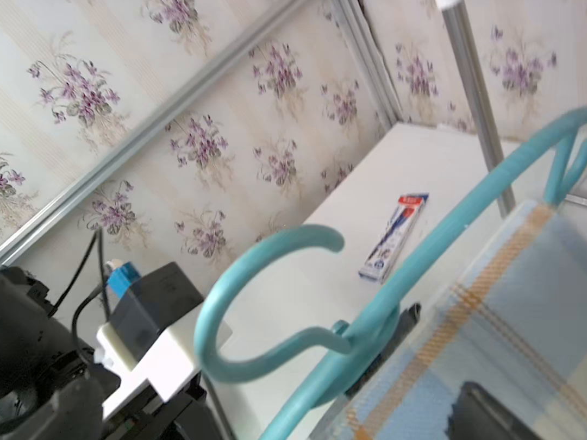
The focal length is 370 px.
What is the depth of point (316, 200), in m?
0.936
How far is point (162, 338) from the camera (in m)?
0.150
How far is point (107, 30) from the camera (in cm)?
63.9
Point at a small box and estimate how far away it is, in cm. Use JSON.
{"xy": [374, 271], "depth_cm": 64.8}
